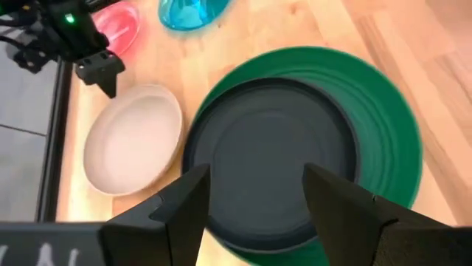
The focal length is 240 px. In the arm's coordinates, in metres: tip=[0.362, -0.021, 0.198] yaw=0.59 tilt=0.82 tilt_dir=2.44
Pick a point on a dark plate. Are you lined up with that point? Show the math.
Dark plate: at (269, 151)
Going straight down, the gripper lands at: (291, 214)
Error right in the image: about -0.019 m
Error up in the image: about 0.073 m
Image right, in the arm's axes = (cos(yaw), sin(yaw)) = (cos(0.59), sin(0.59)) = (0.831, 0.556)
Image up, in the arm's axes = (-sin(yaw), cos(yaw)) = (-0.556, 0.831)
Move = error right * image right + error up * image up = -0.019 * (0.831, 0.556) + 0.073 * (-0.556, 0.831) = (-0.056, 0.050) m
New position = tip + move = (0.362, -0.021) + (-0.056, 0.050) = (0.306, 0.029) m
Distance to move = sqrt((-0.056)^2 + 0.050^2) = 0.075 m
Lined up (within 0.02 m)? 0.075 >= 0.02, so no
